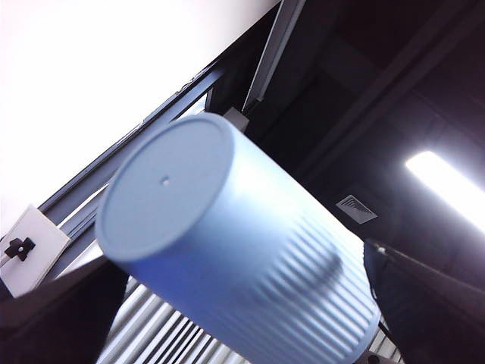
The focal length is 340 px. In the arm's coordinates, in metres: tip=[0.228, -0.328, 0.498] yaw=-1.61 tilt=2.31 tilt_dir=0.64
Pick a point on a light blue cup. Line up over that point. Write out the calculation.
Light blue cup: pixel (202, 218)
Going straight down, the gripper lands at: (199, 318)
Gap right in the picture ≈ -0.006 m
Gap up in the picture ≈ -0.039 m (measured parallel to the ground, though from here the point appears above the landing spot)
Picture right, in the arm's axes = (cos(yaw), sin(yaw)) = (cos(-1.61), sin(-1.61)) = (-0.039, -0.999)
Picture up, in the arm's axes = (-sin(yaw), cos(yaw)) = (0.999, -0.039)
Move = gap right · picture right + gap up · picture up = -0.006 · (-0.039, -0.999) + (-0.039) · (0.999, -0.039) = (-0.039, 0.008) m
New position = tip + move = (0.228, -0.328) + (-0.039, 0.008) = (0.189, -0.320) m
Distance to move = √((-0.039)² + 0.008²) = 0.040 m
Already lined up (within 0.02 m)? 0.040 ≥ 0.02, so no
